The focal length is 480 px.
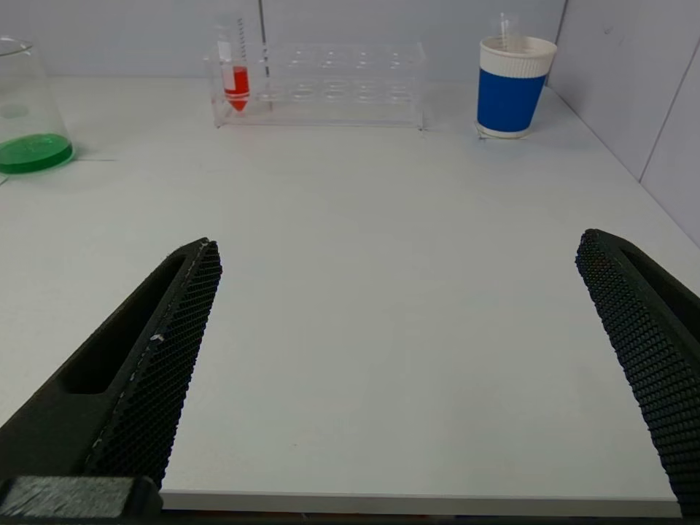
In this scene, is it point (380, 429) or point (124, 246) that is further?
point (124, 246)

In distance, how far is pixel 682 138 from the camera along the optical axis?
1.264 feet

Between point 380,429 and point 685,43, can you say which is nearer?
point 380,429

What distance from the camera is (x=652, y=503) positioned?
0.212 metres

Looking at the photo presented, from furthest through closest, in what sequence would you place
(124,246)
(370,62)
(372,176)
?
(370,62), (372,176), (124,246)

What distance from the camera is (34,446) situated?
68 millimetres

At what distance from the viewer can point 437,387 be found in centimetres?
26.1

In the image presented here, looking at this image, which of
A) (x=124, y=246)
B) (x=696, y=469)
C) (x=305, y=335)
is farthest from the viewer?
(x=124, y=246)

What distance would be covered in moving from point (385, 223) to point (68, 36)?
1.856 ft

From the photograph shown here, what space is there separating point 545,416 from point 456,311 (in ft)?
0.282

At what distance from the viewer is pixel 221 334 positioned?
29.3cm

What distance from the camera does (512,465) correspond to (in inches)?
8.85

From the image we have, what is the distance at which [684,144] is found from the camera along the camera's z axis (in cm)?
38.3

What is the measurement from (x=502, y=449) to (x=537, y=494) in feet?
0.082

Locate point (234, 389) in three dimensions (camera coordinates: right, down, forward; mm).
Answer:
(-63, 70, 261)

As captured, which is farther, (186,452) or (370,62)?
(370,62)

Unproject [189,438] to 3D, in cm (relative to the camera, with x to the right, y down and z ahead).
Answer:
(-8.0, 8.8, 23.8)

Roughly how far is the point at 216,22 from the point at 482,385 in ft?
1.958

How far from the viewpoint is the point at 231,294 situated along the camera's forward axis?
0.323 meters

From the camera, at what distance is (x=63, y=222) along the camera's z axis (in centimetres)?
39.0

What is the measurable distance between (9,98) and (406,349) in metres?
0.401

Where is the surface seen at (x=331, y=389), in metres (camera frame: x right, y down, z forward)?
(-0.010, 0.070, 0.260)

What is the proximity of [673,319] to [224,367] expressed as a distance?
232 mm
